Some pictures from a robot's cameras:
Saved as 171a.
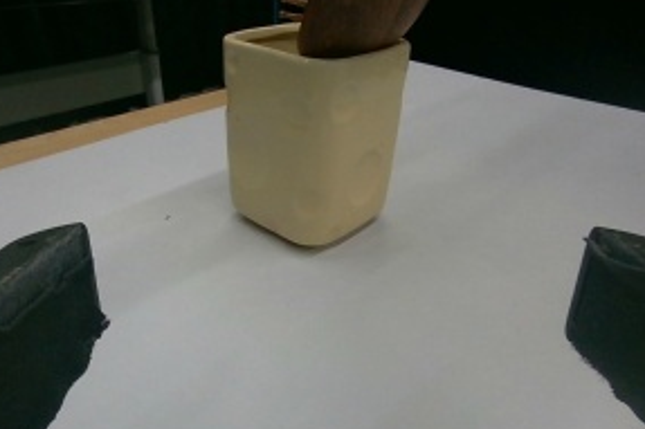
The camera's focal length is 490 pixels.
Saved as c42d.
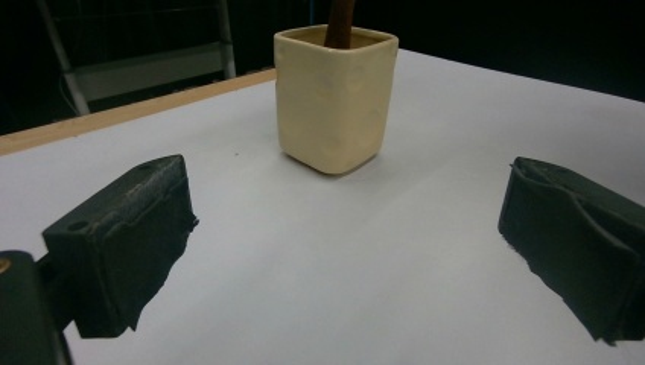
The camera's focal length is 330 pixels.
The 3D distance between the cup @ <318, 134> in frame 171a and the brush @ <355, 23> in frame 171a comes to 5.5 cm.
